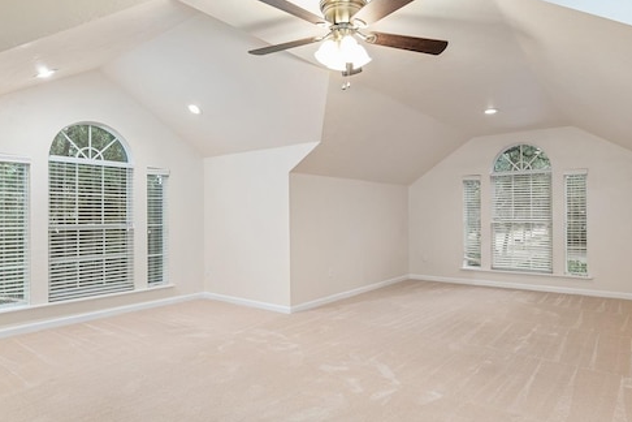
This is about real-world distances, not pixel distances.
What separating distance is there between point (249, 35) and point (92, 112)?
2.95 m

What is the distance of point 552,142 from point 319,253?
4.21 metres

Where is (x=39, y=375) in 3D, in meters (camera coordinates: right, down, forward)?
(-2.31, 1.39, 3.47)

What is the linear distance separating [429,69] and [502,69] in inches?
25.7

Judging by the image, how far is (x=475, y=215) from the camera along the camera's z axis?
694 cm

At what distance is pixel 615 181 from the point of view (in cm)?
548

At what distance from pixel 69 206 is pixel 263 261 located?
8.29ft

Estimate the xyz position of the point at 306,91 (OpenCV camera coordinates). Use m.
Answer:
(-0.09, -1.29, 4.23)

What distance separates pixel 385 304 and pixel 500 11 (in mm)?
4220

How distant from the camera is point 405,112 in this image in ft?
16.6

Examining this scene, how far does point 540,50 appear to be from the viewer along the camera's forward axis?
9.17 ft

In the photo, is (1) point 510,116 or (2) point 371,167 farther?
(2) point 371,167

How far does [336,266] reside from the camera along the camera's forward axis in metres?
6.07

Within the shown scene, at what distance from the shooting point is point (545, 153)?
6122 mm

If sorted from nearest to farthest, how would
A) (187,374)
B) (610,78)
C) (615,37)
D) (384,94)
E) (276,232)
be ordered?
(615,37) → (610,78) → (187,374) → (384,94) → (276,232)

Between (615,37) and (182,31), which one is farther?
(182,31)

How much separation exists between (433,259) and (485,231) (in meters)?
1.17

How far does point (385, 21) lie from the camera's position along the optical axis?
9.04 ft

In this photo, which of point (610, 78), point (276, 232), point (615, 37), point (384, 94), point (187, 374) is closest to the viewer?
point (615, 37)

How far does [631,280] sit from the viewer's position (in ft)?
17.6

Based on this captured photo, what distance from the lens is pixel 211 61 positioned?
4.23 metres

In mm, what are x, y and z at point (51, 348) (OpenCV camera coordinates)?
(-2669, 1399, 4174)

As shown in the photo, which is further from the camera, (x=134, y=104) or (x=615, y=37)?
(x=134, y=104)
